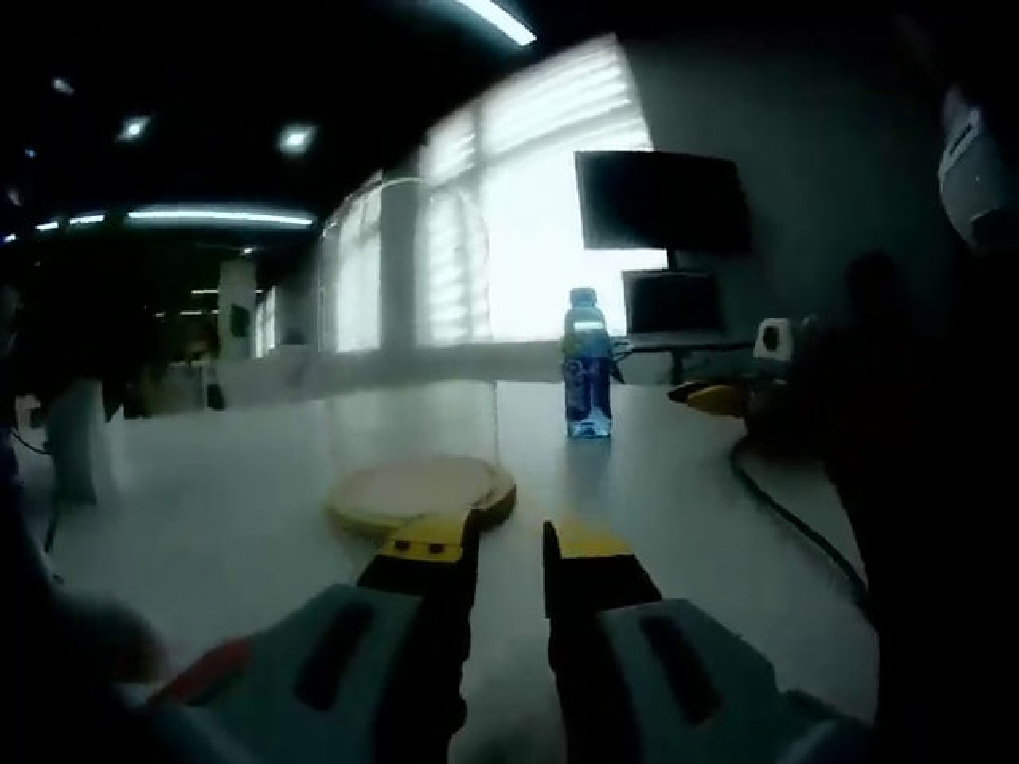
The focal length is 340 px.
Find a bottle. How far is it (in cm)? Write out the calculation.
Location: (585, 333)
Endpoints: (562, 362), (610, 362)
Apparent size = 610 - 562 = 48 px
True size ≈ 6.8 cm
Distance from the camera = focal length · true size / apparent size = 340 · 6.8 / 48 = 48.2 cm
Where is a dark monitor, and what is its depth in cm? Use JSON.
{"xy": [645, 199], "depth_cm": 100.8}
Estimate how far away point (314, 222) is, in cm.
350.9
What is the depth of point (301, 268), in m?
3.929
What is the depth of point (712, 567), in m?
0.151
